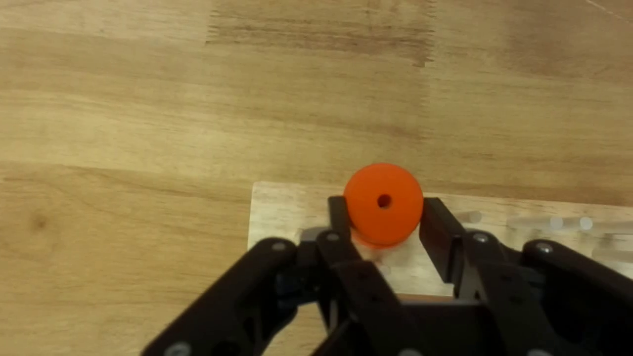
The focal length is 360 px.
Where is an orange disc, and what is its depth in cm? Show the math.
Location: (383, 191)
Opposite edges: (376, 163), (394, 245)
Size in pixels = √((394 − 376)² + (245 − 163)²) = 84 px
Actual size ≈ 3.7 cm
Distance = focal length × actual size ÷ size in pixels = 360 × 3.7 ÷ 84 = 15.9 cm
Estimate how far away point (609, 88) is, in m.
0.223
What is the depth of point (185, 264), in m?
0.194
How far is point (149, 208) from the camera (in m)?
0.197
